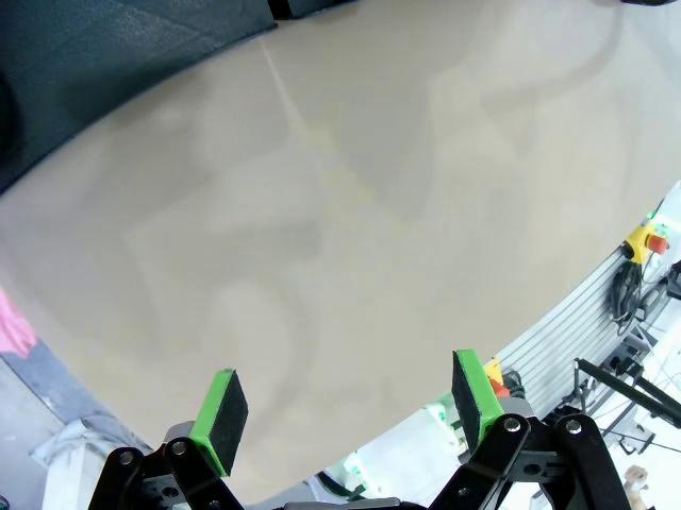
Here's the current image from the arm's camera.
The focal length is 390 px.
Of the pair the point at <627, 194> and the point at <571, 126>, the one farther out is the point at <627, 194>.
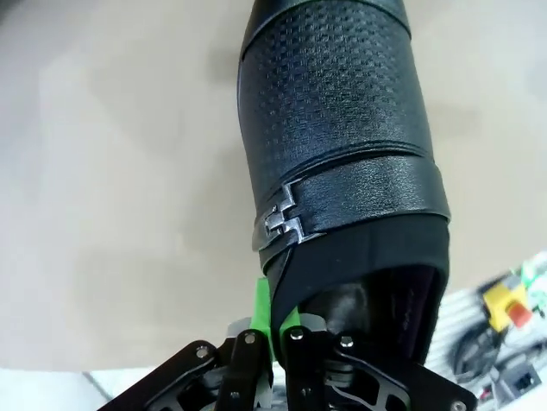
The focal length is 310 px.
Of the pair the point at <406, 56> and the point at <128, 87>, the one farther out is the point at <128, 87>.
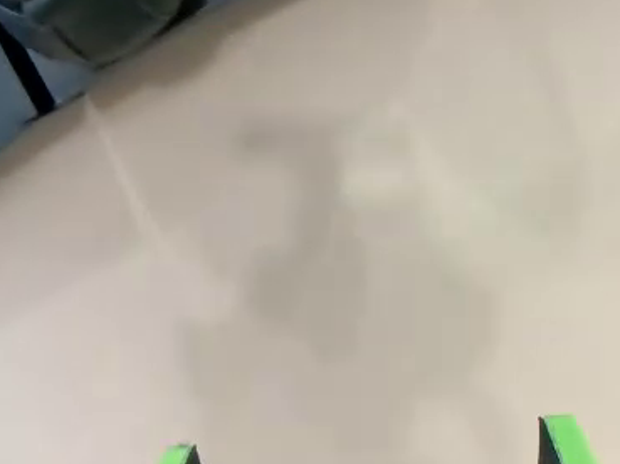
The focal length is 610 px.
Of the pair the point at <47, 89> and the point at <315, 249>, the one farther out is the point at <315, 249>.
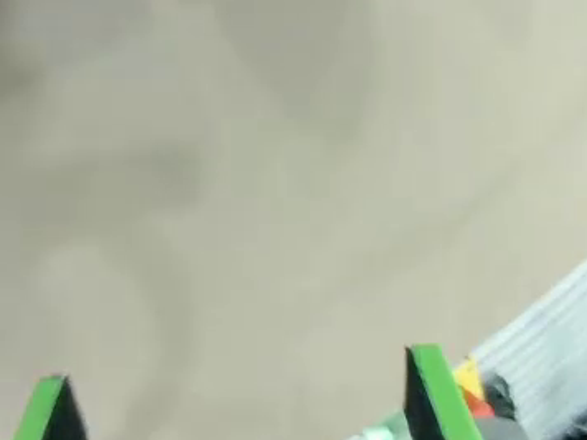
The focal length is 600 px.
Of the pair the point at <556, 437> and the point at <286, 9>, the one farther out is the point at <556, 437>.
